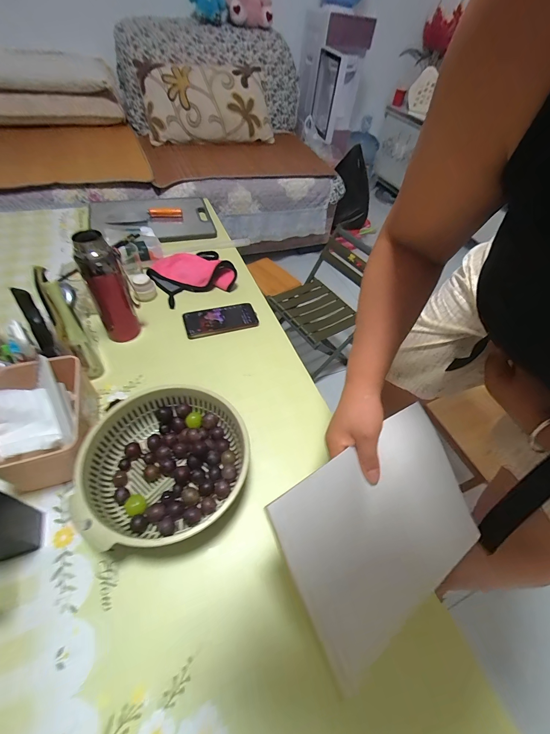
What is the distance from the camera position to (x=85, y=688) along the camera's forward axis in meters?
0.33

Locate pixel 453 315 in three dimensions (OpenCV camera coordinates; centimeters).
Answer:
(30.6, -8.7, 51.6)

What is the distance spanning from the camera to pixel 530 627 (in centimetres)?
165.0

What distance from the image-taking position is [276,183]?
144.2 cm

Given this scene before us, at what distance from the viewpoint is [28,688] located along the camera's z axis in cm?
33.0

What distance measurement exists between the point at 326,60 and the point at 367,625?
2.65 metres

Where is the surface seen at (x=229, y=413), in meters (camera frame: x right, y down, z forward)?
(-0.075, 0.076, 0.491)

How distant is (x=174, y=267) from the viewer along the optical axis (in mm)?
782

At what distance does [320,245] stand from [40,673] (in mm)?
1933

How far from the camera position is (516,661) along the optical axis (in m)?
1.49

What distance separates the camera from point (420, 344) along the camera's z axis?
0.56 metres

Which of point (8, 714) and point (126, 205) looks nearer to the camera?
point (8, 714)

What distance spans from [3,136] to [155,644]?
7.425 ft

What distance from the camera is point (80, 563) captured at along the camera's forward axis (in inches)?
15.66

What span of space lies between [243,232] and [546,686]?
2.60m

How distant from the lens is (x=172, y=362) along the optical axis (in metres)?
0.63

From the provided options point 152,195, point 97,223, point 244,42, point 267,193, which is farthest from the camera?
point 244,42

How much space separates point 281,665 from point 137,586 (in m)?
0.20

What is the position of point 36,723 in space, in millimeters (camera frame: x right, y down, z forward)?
(-250, 373, 315)

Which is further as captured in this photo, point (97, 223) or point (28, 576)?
point (97, 223)

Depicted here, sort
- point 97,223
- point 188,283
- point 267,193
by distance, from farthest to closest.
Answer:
point 267,193, point 97,223, point 188,283

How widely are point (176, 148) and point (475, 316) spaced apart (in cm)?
168.5
